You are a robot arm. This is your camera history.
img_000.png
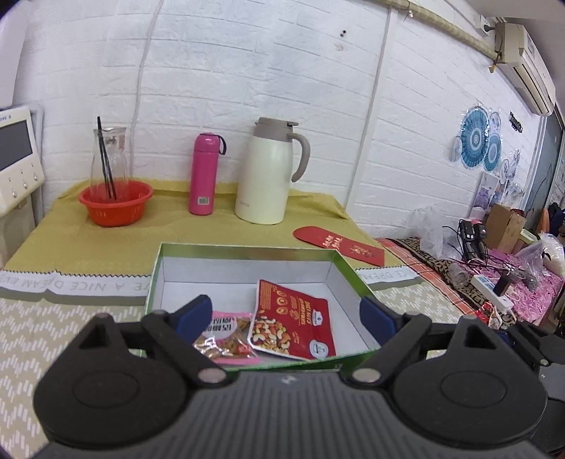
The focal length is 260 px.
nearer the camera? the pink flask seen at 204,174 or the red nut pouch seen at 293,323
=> The red nut pouch.
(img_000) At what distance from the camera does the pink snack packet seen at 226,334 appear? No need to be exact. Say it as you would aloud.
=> Twenty-six centimetres.
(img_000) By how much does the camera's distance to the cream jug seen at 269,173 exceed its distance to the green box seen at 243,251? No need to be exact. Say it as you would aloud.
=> Twenty-three centimetres.
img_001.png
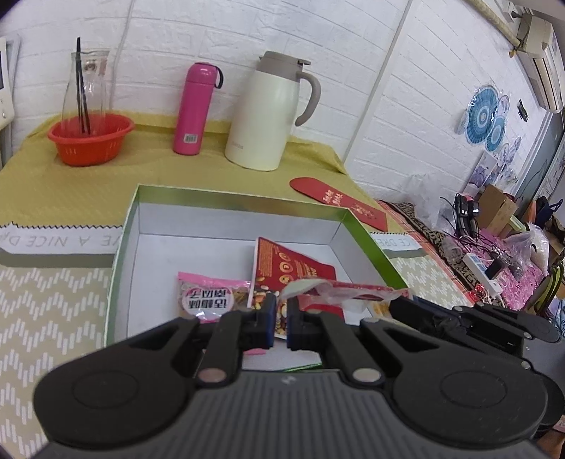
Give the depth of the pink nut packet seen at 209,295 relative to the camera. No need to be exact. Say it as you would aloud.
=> Twenty-one centimetres.
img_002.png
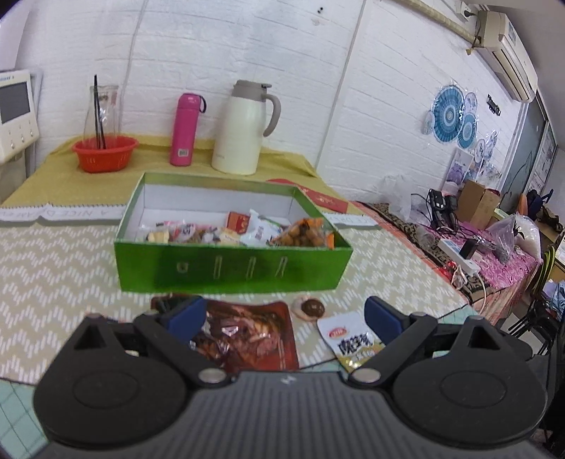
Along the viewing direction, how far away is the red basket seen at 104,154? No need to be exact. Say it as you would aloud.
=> Forty-six centimetres.
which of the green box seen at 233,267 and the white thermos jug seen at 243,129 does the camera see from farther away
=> The white thermos jug.
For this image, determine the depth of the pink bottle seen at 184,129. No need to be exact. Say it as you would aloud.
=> Sixty-one centimetres.
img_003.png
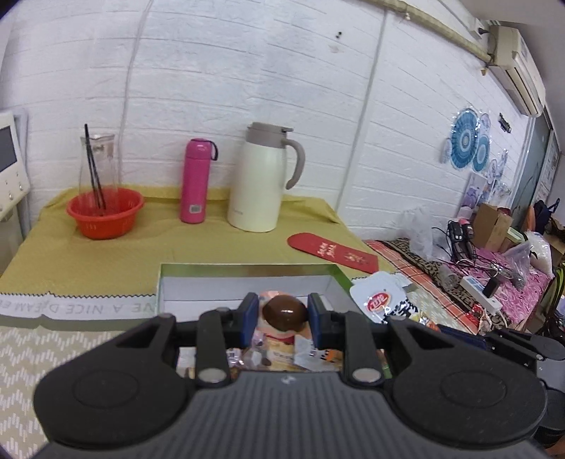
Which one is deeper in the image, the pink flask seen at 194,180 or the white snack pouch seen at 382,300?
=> The pink flask.
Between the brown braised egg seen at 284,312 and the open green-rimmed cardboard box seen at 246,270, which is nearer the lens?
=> The brown braised egg.
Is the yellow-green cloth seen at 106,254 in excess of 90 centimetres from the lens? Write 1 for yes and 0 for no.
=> 0
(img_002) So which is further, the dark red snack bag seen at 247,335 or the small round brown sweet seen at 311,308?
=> The small round brown sweet.
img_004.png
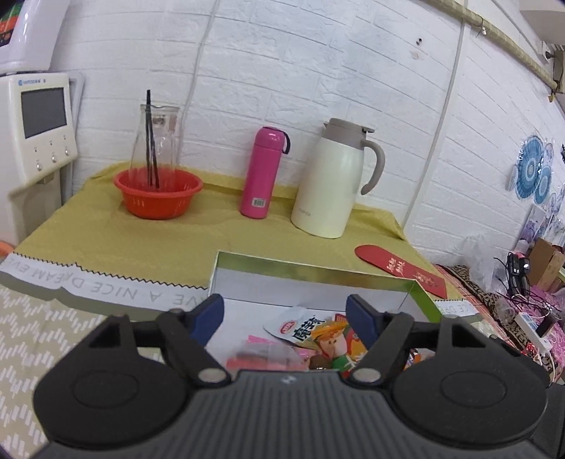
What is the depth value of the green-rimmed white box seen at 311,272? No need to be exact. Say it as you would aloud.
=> Thirty-two centimetres.
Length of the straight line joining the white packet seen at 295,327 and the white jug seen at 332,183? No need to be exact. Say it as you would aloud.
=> Thirty-four centimetres.
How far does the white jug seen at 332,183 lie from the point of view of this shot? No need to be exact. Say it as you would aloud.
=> Fifty-five centimetres.
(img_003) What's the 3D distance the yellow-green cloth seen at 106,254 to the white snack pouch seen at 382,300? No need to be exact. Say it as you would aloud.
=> Forty-seven centimetres.
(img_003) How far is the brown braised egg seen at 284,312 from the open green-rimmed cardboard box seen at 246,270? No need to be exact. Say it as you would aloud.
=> Twenty-five centimetres.
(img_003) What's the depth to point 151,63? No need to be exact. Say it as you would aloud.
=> Forty-five centimetres.
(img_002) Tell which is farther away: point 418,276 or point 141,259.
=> Point 418,276.
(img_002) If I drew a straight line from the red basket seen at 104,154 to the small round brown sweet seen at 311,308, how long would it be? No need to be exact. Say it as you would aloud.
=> Fifty-four centimetres.
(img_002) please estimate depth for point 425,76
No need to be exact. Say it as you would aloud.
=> Eighty-nine centimetres.
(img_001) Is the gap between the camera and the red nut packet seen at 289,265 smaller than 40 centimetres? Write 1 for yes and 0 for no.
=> 1
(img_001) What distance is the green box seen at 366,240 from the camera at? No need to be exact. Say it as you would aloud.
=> Thirty-three centimetres.
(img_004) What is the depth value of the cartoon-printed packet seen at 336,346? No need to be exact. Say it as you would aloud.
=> Twenty-two centimetres.
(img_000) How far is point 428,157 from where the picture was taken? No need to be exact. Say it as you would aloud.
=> Ninety-three centimetres.
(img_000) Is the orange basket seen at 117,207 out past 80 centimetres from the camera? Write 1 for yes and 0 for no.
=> 0
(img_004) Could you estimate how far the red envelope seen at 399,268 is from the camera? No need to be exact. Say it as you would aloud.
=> Fifty-four centimetres.
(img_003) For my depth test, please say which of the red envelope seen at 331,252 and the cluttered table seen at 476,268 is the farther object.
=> The cluttered table.
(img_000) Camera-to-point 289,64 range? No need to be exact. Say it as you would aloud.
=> Sixty-one centimetres.
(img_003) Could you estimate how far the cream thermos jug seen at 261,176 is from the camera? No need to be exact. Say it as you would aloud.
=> Sixty centimetres.
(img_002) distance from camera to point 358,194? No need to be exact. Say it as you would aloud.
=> One hundred eight centimetres.
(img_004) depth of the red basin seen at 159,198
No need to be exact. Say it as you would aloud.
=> Forty-two centimetres.
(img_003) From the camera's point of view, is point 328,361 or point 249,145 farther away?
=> Point 249,145.
